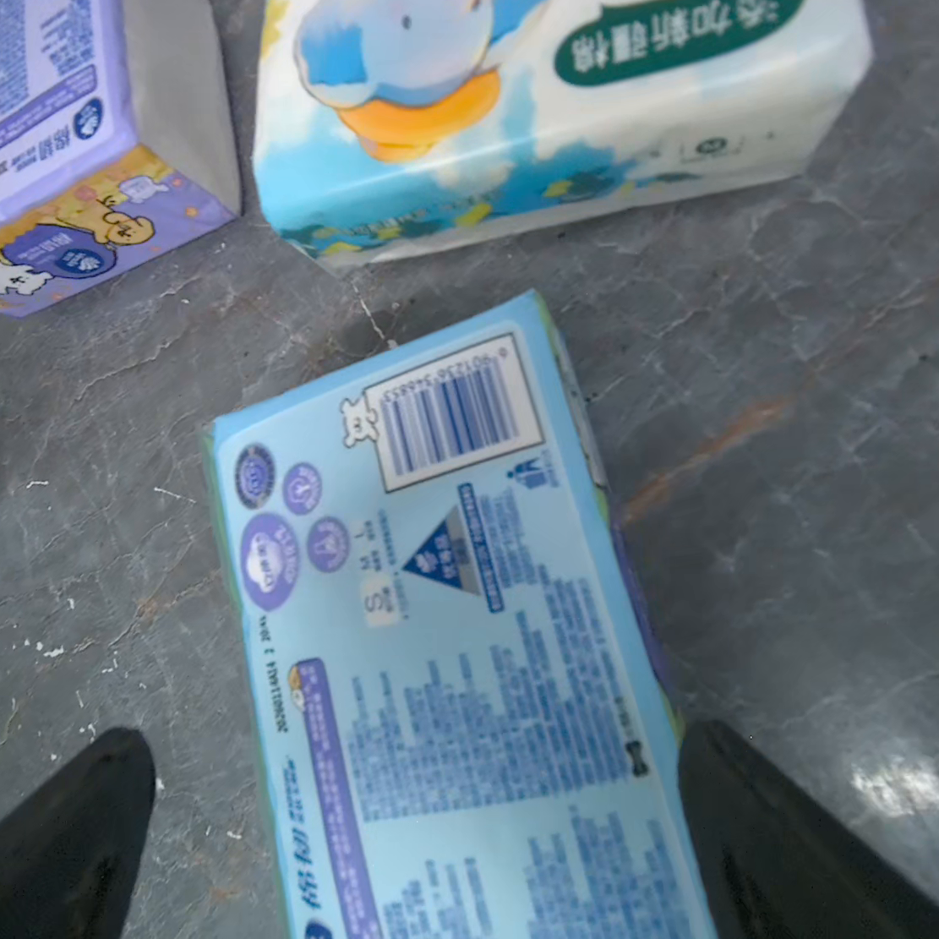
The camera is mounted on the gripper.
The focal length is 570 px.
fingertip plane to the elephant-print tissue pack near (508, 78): 0.088 metres.
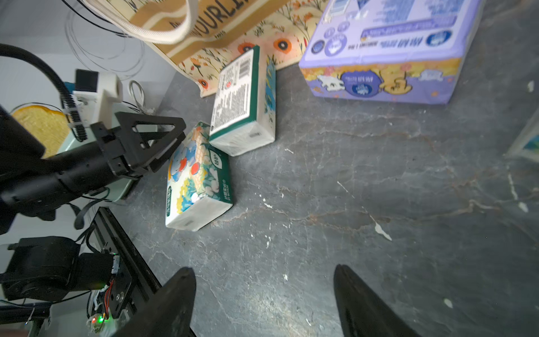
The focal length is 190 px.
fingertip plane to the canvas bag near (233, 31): 0.273 metres.
